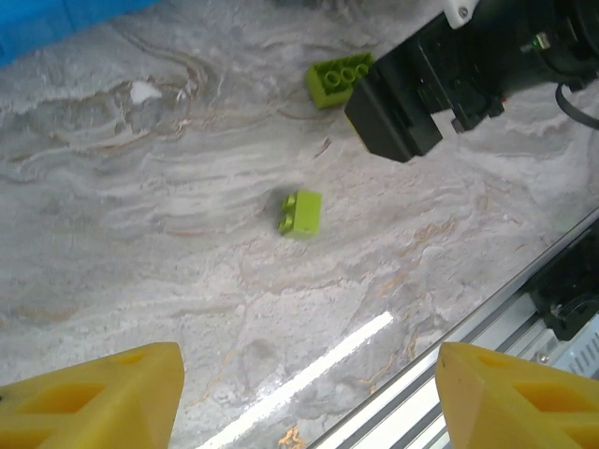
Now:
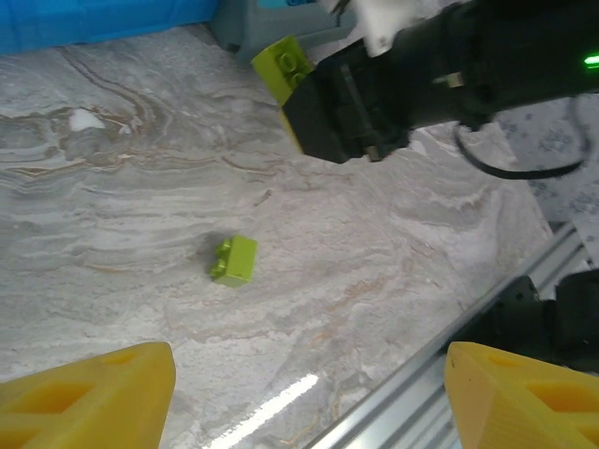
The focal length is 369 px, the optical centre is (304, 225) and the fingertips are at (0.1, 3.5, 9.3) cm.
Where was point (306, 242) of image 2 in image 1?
[371, 189]
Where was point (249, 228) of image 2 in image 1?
[312, 180]
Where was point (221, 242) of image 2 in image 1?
[286, 198]
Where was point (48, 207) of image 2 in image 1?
[125, 180]
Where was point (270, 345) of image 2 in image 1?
[343, 293]
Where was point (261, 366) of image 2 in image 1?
[336, 313]
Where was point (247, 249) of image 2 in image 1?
[312, 202]
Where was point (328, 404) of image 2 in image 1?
[403, 346]
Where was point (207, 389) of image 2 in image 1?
[287, 336]
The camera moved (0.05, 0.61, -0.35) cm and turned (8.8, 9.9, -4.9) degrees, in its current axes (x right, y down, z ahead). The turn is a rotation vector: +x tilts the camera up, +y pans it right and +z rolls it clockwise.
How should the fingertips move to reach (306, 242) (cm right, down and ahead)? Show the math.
Same point in image 1: (371, 189)
Lens distortion: small
Without the rotation = (371, 189) rotated by (-8.8, -9.9, 4.9) degrees = (307, 249)
Disparity in y = 249 − 242 = 7 px, too small to triangulate
Estimated depth ≈ 33.6 cm
Right of the camera = (x − centre x) × depth / focal length = (306 − 304) × 33.6 / 369 = 0.2 cm
Down from the camera = (y − centre y) × depth / focal length = (242 − 225) × 33.6 / 369 = 1.5 cm
From the fingertips = (right, down, depth) − fingertips = (0.2, 1.5, 33.6) − (0.1, 3.5, 9.3) = (0.1, -2.0, 24.3) cm
Is that point where the fingertips would close? no
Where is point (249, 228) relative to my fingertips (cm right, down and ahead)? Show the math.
Same point in image 1: (312, 180)
Lens distortion: small
Without the rotation = (312, 180) rotated by (-8.8, -9.9, 4.9) degrees = (249, 235)
Disparity in y = 235 − 228 = 7 px, too small to triangulate
Estimated depth ≈ 31.1 cm
Right of the camera = (x − centre x) × depth / focal length = (249 − 304) × 31.1 / 369 = -4.6 cm
Down from the camera = (y − centre y) × depth / focal length = (228 − 225) × 31.1 / 369 = 0.3 cm
From the fingertips = (right, down, depth) − fingertips = (-4.6, 0.3, 31.1) − (0.1, 3.5, 9.3) = (-4.7, -3.2, 21.8) cm
Is that point where the fingertips would close? no
